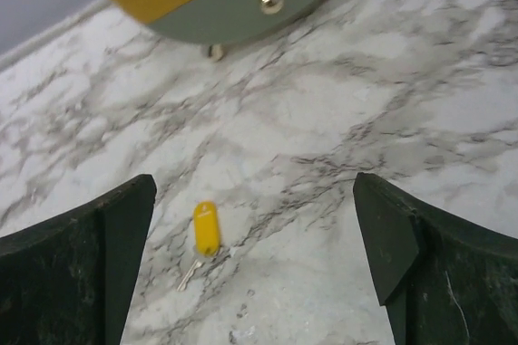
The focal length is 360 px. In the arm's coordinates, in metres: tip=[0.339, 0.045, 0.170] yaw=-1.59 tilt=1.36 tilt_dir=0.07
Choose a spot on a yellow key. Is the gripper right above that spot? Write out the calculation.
Yellow key: at (206, 227)
Where the gripper would land: (328, 241)
Offset right in the image ~ -0.106 m
Offset up in the image ~ 0.018 m
Image right, in the arm's axes = (cos(yaw), sin(yaw)) = (cos(-1.59), sin(-1.59)) = (-0.019, -1.000)
Image up, in the arm's axes = (-sin(yaw), cos(yaw)) = (1.000, -0.019)
Move = offset right * image right + offset up * image up = -0.106 * (-0.019, -1.000) + 0.018 * (1.000, -0.019) = (0.020, 0.106) m
New position = tip + move = (0.339, 0.045) + (0.020, 0.106) = (0.359, 0.151) m
Distance to move = sqrt(0.020**2 + 0.106**2) = 0.108 m
Lined up (within 0.02 m)? 0.108 >= 0.02, so no
